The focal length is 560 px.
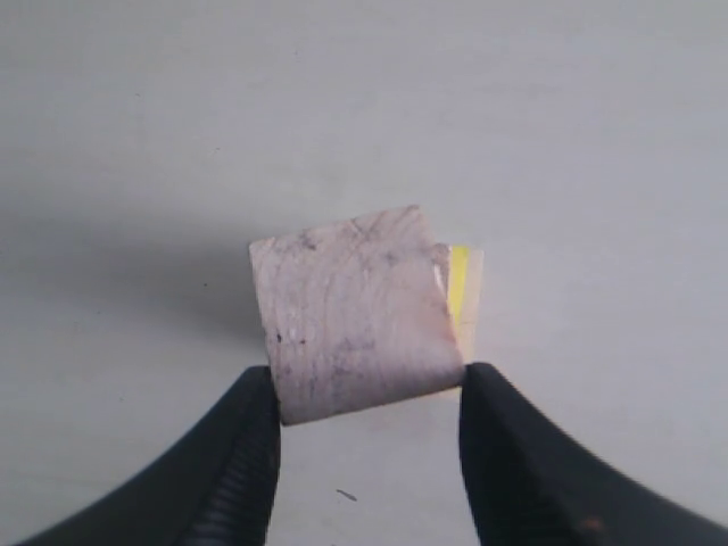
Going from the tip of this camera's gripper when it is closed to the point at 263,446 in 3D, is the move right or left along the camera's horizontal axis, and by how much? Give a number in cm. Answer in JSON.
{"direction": "left", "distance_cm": 1.9}

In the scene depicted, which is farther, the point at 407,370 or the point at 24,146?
the point at 24,146

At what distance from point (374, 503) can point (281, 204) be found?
206mm

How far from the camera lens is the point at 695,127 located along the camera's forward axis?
364mm

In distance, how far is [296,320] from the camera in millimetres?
117

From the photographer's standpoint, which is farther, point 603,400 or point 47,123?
point 47,123

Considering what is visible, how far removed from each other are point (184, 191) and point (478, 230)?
20.9 cm

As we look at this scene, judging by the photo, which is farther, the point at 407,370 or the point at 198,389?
the point at 198,389

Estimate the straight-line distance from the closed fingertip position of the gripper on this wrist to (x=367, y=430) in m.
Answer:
0.26

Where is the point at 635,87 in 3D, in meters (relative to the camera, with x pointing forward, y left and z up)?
(0.373, -0.180, 0.108)

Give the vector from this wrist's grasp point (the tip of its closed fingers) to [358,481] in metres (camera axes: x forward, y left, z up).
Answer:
(0.237, 0.004, -0.113)

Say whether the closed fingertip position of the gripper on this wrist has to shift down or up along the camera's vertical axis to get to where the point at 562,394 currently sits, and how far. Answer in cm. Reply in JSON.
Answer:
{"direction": "down", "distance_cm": 5.5}

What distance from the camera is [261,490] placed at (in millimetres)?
73

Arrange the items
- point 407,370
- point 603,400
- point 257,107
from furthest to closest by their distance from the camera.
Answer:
point 257,107 → point 603,400 → point 407,370

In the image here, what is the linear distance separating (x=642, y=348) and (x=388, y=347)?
11.37 inches

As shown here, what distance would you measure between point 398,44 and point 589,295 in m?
0.21

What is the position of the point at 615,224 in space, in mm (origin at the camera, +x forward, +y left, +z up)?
(360, -162, 17)

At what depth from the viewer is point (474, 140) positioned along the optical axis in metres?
0.38

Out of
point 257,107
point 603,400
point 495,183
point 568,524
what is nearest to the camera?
point 568,524

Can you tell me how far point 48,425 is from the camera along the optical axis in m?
0.39

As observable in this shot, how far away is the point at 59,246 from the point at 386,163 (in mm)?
244

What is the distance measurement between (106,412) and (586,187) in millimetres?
355

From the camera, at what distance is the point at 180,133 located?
16.23 inches

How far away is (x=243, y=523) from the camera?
6.4cm

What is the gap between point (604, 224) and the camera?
0.36 meters

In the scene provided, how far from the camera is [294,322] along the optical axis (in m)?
0.12

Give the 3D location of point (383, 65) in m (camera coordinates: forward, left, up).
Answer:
(0.399, -0.015, 0.132)
